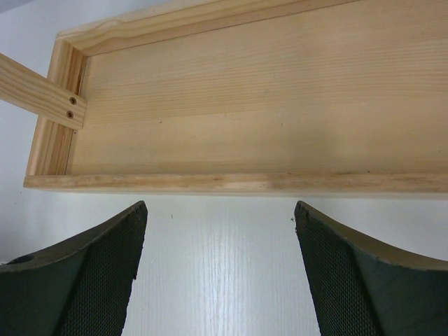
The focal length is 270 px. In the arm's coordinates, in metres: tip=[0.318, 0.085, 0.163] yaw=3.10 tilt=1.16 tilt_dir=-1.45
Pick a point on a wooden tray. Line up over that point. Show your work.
Wooden tray: pixel (211, 96)
Going straight down, the gripper lands at: (271, 224)
Gap right in the image ≈ -0.066 m
Gap up in the image ≈ 0.159 m
Image right, in the arm's axes = (cos(yaw), sin(yaw)) = (cos(3.10), sin(3.10)) = (-0.999, 0.042)
Image up, in the arm's axes = (-sin(yaw), cos(yaw)) = (-0.042, -0.999)
Move = gap right × image right + gap up × image up = -0.066 × (-0.999, 0.042) + 0.159 × (-0.042, -0.999) = (0.059, -0.162) m
Target = tip + move = (0.318, 0.085) + (0.059, -0.162) = (0.377, -0.077) m
Distance to move = √(0.059² + (-0.162)²) = 0.172 m
Already lined up (within 0.02 m)? 0.172 ≥ 0.02, so no
